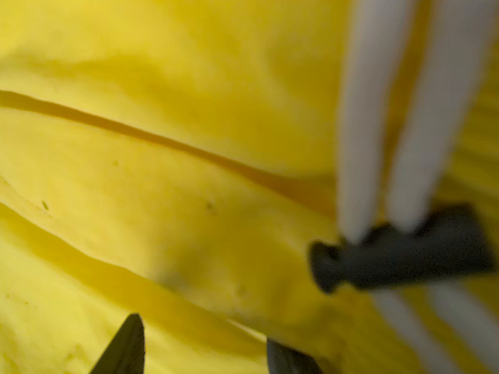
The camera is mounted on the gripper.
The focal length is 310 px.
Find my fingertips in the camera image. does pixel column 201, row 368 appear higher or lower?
Pixel column 201, row 368 is lower in the camera image.

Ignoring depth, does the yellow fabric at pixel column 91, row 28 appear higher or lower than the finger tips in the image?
In the image, the yellow fabric at pixel column 91, row 28 appears higher than the finger tips.

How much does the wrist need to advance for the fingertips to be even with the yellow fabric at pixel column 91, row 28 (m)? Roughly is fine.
0.03 meters more.

